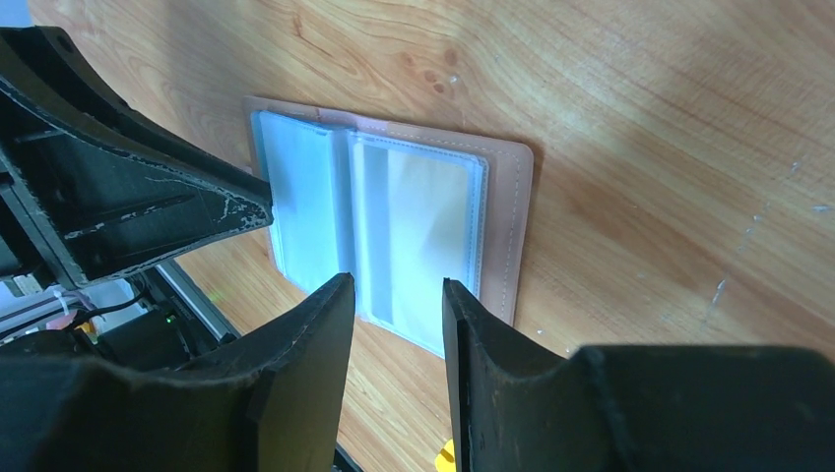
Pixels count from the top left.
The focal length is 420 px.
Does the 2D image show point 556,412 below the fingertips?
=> yes
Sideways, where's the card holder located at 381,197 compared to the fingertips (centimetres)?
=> left 0.8
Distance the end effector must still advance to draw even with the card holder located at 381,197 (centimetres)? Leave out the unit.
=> 4.4
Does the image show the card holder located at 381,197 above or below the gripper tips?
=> above
